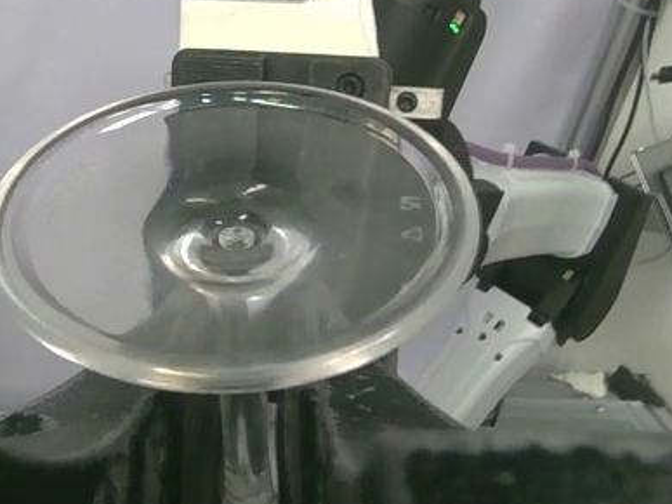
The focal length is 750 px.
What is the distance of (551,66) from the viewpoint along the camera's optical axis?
2.313 ft

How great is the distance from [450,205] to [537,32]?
24.99 inches

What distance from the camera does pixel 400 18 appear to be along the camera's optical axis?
0.891ft

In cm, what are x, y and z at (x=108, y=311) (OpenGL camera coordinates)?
(-2.8, -0.7, -9.1)

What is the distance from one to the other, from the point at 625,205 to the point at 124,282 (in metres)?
0.488

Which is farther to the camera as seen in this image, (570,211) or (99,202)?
(570,211)

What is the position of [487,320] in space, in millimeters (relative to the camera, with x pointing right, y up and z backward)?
(110, -49, -563)

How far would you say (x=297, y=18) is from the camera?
20.8 cm

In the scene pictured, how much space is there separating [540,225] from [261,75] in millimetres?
306

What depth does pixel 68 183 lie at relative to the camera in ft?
0.354

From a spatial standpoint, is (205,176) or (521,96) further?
(521,96)

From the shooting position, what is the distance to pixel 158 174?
0.113 meters

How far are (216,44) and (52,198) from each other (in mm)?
111

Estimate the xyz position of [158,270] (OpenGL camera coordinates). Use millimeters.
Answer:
(-24, -2, -99)

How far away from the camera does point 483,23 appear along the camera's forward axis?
307 millimetres

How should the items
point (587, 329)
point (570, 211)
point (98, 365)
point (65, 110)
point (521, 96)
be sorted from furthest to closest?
point (521, 96)
point (65, 110)
point (587, 329)
point (570, 211)
point (98, 365)

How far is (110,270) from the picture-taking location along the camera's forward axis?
0.098m

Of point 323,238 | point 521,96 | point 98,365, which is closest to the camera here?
point 98,365

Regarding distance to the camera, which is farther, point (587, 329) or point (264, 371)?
point (587, 329)

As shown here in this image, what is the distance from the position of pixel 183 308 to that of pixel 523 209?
36.1cm

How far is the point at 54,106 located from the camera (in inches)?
24.36

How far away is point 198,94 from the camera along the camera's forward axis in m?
0.125

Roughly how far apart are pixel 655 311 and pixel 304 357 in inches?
43.91
